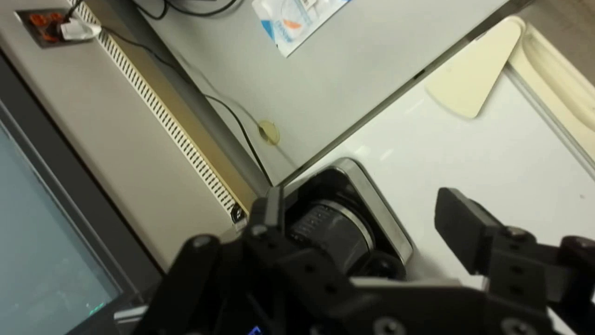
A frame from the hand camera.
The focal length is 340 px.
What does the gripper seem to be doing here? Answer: It seems to be reaching toward a dark, rounded object in a silver-rimmed black holder, perhaps to pick it up or place it.
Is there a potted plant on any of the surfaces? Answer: No, there is no potted plant in view.
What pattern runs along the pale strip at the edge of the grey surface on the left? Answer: a row of small dark slots
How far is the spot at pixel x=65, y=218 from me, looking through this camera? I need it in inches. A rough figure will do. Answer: The depth is 25 inches.
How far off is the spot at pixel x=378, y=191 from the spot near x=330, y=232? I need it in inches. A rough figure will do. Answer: The distance is about 7 inches.
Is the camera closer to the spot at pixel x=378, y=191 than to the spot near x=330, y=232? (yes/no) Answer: No.
